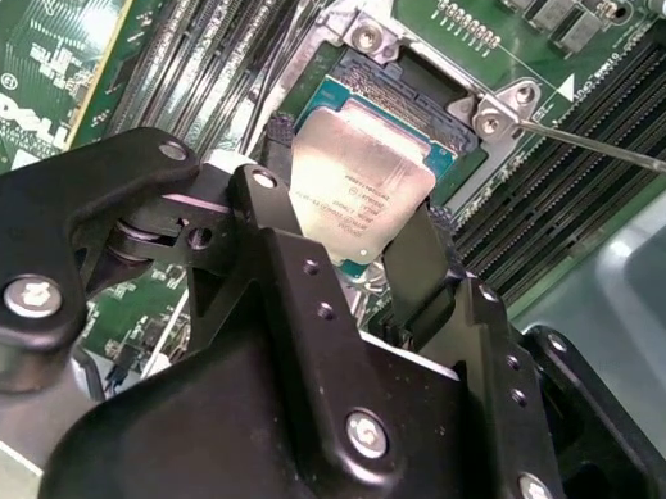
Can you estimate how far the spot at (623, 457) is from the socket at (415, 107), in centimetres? roughly 10.7 cm
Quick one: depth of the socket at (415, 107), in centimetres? It's roughly 15.7 cm from the lens.
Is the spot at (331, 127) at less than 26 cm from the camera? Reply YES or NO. YES
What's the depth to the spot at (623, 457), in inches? Around 3.6 in.
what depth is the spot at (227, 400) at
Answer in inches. Around 2.6 in.
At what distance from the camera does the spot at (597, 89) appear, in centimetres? Roughly 15.6 cm.
